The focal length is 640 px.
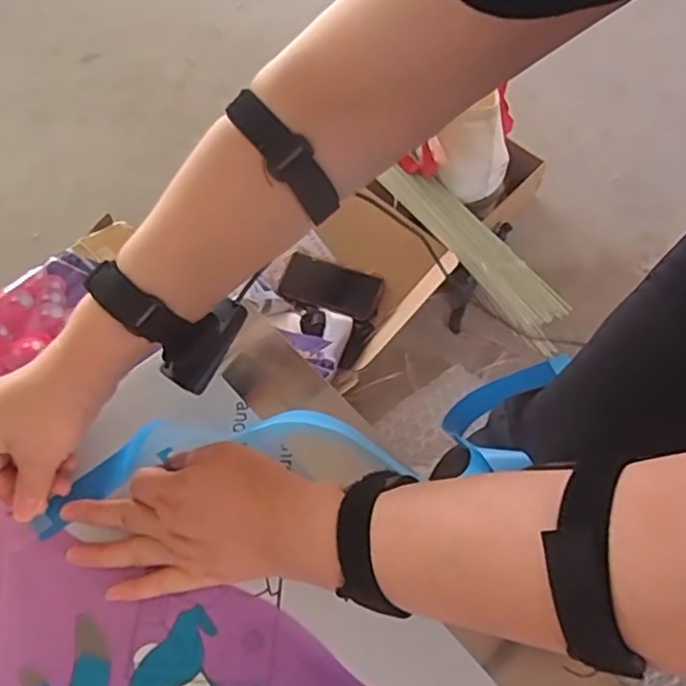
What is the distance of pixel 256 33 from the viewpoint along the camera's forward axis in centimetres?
133.1

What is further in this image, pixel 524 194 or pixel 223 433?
pixel 524 194

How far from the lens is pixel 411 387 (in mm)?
974

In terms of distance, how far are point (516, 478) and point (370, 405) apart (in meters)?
0.641

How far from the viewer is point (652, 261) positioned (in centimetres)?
108.3

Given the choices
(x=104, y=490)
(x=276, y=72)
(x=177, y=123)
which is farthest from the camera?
(x=177, y=123)

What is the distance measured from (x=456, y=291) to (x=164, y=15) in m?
0.895

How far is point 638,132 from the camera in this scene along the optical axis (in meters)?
1.159

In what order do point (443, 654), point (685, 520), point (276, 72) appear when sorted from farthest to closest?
point (443, 654) > point (276, 72) > point (685, 520)

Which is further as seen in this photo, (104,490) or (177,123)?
(177,123)

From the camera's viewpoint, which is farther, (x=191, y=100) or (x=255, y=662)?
(x=191, y=100)

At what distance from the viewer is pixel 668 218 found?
3.639 ft

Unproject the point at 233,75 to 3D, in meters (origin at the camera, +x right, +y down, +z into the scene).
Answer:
(-0.224, -0.549, 1.297)

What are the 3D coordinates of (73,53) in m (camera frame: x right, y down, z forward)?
(-0.555, -0.597, 1.292)

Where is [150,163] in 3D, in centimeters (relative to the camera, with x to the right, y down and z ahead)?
(-35.9, -33.5, 118.2)

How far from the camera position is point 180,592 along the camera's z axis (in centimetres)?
41.2

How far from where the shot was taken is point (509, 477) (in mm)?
317

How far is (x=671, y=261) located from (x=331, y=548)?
347mm

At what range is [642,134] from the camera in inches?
45.69

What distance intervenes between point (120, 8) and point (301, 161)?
1.241 meters

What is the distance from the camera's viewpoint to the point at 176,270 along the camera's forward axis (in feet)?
1.254

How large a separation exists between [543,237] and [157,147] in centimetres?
73.1

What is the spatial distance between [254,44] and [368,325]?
0.719 meters
